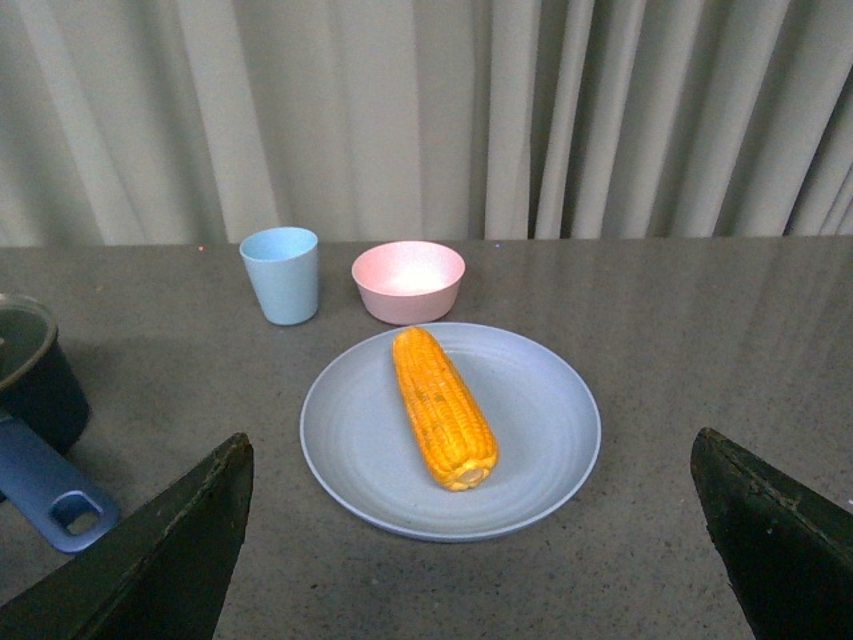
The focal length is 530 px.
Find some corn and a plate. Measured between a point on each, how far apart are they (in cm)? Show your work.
Corn: at (457, 443), depth ~ 35.2 cm
Plate: at (360, 447), depth ~ 40.0 cm
Difference in the image plane ~ 7.2 cm
Depth difference = 40.0 - 35.2 = 4.8 cm
Straight-line distance = sqrt(difference in the image plane**2 + depth difference**2) = sqrt(7.2**2 + 4.8**2) = 8.7 cm
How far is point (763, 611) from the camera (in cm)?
8.2
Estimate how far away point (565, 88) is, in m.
0.60
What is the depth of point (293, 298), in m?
0.53
